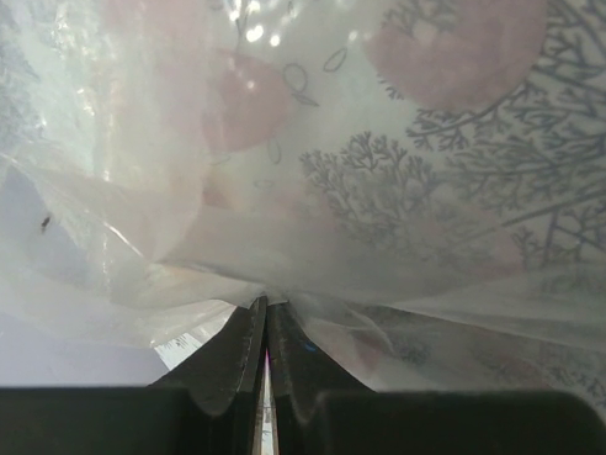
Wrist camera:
Q1. Say which is more distant from the camera: pixel (346, 326) or pixel (63, 58).
A1. pixel (63, 58)

Q2. By what amount is pixel (139, 167) deeper than pixel (578, 159), in meters?
A2. 0.097 metres

Q3. Is pixel (292, 19) farther from the camera than pixel (198, 102), or is it the other way around?
A3. pixel (198, 102)

Q4. From the viewpoint of this shot, is pixel (290, 218) under 0.2 metres away? Write 1 for yes and 0 for no.
A4. 1

